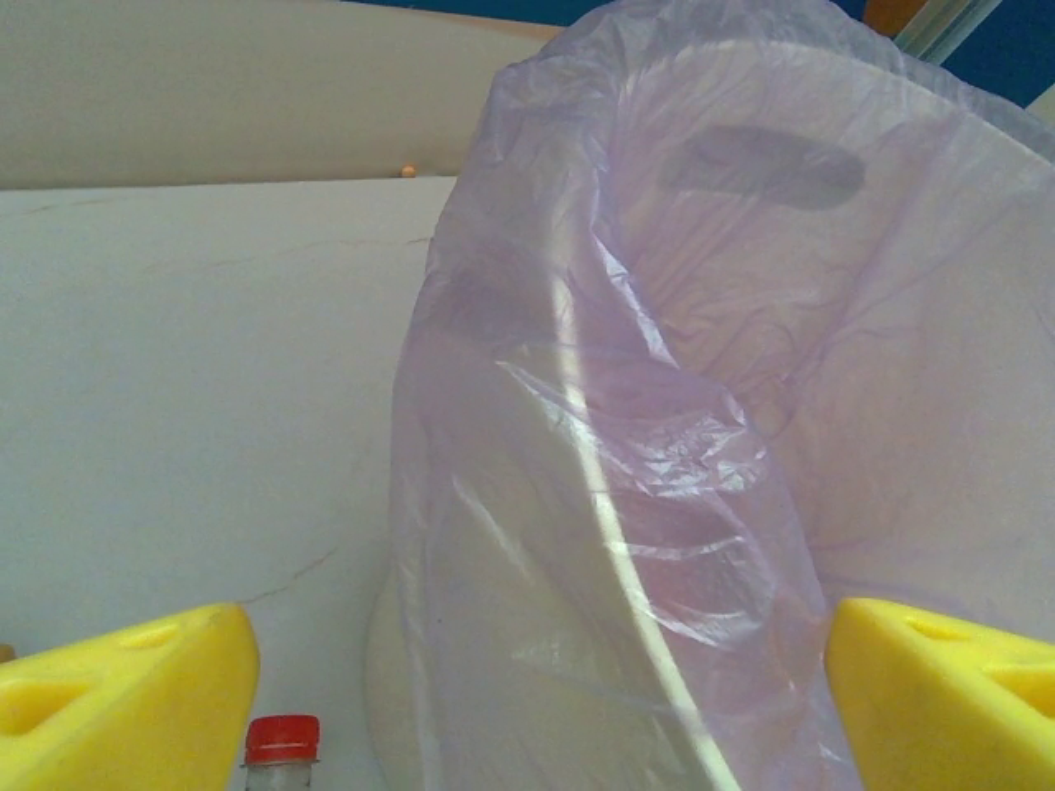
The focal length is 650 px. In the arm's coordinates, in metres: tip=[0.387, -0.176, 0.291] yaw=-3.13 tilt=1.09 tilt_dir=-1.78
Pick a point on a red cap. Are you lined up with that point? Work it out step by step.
Red cap: at (281, 739)
Where the gripper would land if it went straight down: (325, 773)
Error right in the image ≈ -0.024 m
Error up in the image ≈ 0.010 m
Image right, in the arm's axes = (cos(yaw), sin(yaw)) = (cos(-3.13), sin(-3.13)) = (-1.000, -0.012)
Image up, in the arm's axes = (-sin(yaw), cos(yaw)) = (0.012, -1.000)
Move = error right × image right + error up × image up = -0.024 × (-1.000, -0.012) + 0.010 × (0.012, -1.000) = (0.024, -0.010) m
Target = tip + move = (0.387, -0.176) + (0.024, -0.010) = (0.411, -0.186) m
Length of the move = √(0.024² + (-0.010)²) = 0.026 m
Lined up (within 0.02 m)? 0.026 ≥ 0.02, so no
